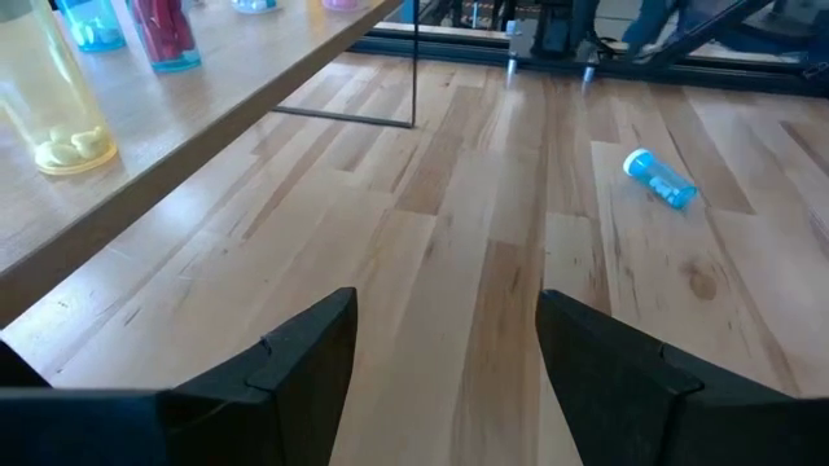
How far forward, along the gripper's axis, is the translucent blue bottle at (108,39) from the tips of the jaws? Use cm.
13.9
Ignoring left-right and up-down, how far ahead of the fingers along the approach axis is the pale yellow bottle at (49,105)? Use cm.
2.8
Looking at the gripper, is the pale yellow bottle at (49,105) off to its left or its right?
left
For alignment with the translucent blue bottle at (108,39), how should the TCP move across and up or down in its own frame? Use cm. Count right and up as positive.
-17.0, 7.8
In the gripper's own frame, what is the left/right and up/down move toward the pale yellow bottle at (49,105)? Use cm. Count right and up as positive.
-11.6, 5.0
